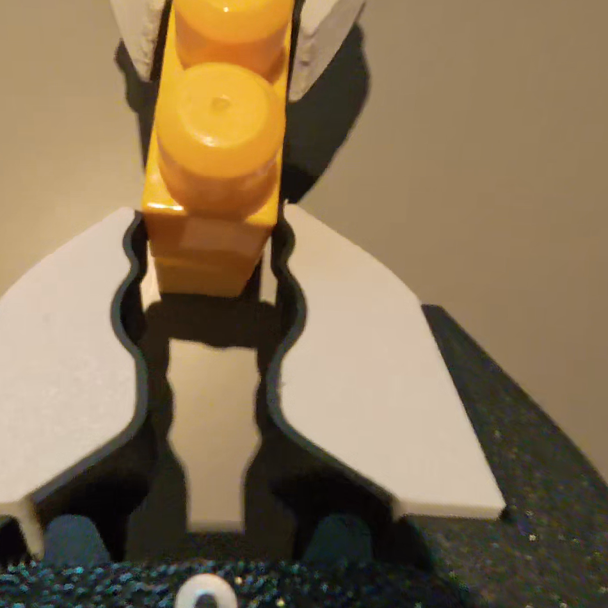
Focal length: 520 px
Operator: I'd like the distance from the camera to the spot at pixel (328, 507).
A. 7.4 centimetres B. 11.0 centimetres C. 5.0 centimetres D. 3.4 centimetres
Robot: A.
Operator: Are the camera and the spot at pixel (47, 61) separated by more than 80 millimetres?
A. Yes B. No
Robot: A.
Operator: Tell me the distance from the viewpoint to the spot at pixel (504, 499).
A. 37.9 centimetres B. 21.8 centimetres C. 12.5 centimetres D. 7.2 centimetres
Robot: D.
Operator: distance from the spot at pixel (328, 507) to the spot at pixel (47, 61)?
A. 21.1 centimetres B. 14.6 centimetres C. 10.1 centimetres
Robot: A.
